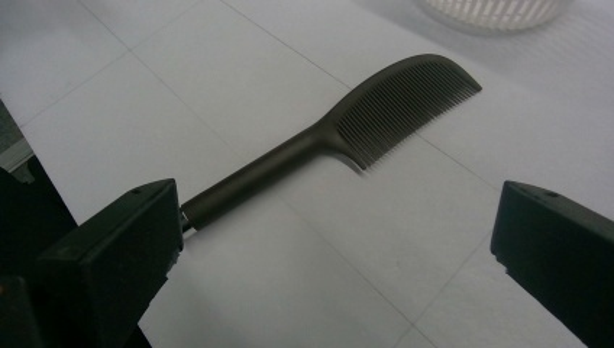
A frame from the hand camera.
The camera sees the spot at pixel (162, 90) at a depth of 9.9 in.
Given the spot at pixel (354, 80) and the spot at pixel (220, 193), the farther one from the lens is the spot at pixel (354, 80).
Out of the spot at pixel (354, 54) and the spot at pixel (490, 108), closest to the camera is the spot at pixel (490, 108).
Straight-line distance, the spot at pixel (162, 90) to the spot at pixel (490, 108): 9.5 in.
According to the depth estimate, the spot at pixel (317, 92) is 9.1 in from the camera.
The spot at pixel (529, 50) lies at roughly 8.8 in from the camera.
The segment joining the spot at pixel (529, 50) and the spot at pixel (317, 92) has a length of 6.1 in.
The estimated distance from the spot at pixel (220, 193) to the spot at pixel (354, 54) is 5.8 in.
